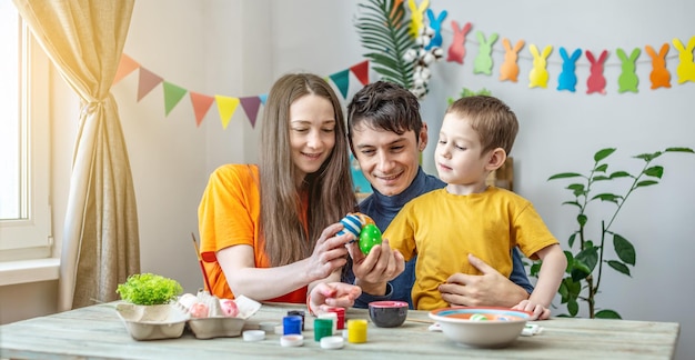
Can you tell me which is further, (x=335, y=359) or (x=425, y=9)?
(x=425, y=9)

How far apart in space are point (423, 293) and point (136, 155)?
71.3 inches

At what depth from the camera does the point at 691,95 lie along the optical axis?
330cm

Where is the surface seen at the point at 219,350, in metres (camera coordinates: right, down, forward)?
(-0.23, 0.30, 1.29)

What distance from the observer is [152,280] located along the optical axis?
153cm

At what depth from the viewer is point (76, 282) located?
107 inches

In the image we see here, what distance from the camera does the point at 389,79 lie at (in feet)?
11.9

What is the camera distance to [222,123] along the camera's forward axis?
3641mm

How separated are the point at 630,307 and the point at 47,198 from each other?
2.63 m

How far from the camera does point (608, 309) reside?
11.3ft

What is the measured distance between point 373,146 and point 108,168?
123cm

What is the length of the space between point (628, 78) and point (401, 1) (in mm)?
1167

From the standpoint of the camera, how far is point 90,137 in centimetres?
275

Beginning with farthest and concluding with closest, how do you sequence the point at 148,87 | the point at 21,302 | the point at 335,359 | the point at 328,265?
the point at 148,87 > the point at 21,302 > the point at 328,265 > the point at 335,359

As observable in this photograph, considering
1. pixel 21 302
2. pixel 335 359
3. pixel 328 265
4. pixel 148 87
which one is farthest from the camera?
pixel 148 87

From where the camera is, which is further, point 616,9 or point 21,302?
point 616,9

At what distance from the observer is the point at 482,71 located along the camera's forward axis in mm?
3615

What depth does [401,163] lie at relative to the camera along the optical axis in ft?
6.88

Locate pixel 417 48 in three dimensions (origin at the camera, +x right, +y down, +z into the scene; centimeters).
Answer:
(36, -67, 367)

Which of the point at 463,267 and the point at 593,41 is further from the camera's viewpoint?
the point at 593,41

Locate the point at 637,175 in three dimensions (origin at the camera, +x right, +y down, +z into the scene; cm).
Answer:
(136, -2, 339)

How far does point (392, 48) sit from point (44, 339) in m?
2.61

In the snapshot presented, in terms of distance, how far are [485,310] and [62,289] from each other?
1814 millimetres
